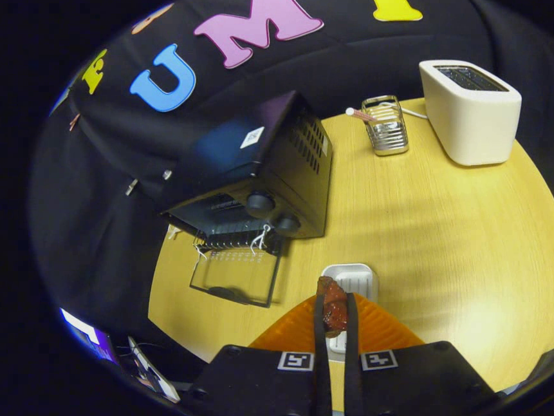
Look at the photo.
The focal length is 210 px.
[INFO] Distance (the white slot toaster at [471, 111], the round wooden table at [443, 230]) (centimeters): 20
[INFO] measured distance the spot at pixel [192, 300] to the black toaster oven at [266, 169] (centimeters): 47
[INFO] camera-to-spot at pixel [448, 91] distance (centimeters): 16
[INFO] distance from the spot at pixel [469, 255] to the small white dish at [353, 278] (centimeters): 17
